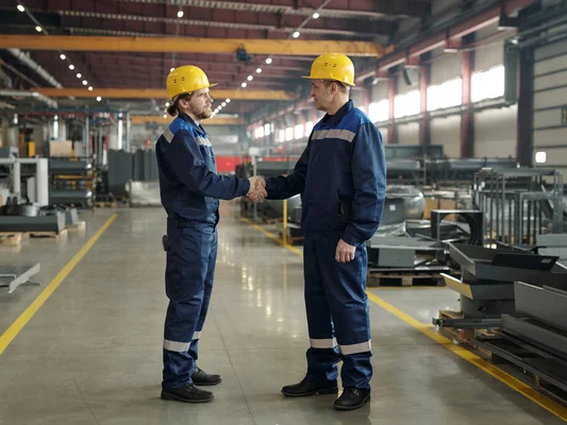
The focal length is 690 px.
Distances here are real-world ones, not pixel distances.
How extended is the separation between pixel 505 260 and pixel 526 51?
13878 millimetres

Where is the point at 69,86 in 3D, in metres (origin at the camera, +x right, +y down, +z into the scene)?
(-12.16, -7.17, 38.89)

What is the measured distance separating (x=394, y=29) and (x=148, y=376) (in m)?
21.0

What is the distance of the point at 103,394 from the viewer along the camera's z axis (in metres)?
4.27

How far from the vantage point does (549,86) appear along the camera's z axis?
56.4 ft

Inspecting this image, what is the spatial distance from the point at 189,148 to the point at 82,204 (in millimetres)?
18047

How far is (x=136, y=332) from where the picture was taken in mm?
5951

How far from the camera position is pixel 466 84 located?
68.2ft

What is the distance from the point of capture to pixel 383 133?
96.7 ft

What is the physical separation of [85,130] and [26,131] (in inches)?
178

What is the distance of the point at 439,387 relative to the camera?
4.47 meters

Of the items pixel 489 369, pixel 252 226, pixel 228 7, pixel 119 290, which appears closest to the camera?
pixel 489 369

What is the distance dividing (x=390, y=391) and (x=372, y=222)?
116 centimetres

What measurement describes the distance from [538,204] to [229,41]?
496 inches

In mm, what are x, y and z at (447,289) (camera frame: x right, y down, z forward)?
(1954, 920, 8225)

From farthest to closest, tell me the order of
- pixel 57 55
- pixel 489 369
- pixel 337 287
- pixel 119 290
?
1. pixel 57 55
2. pixel 119 290
3. pixel 489 369
4. pixel 337 287

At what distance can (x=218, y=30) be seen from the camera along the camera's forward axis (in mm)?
22939

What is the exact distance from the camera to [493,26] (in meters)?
19.4

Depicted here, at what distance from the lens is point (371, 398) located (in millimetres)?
4235

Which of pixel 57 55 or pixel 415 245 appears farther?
pixel 57 55

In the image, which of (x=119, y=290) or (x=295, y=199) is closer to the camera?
(x=119, y=290)

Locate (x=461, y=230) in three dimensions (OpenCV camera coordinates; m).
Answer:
(2.69, 0.27, 10.45)

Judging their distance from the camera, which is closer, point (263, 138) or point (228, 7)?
point (228, 7)
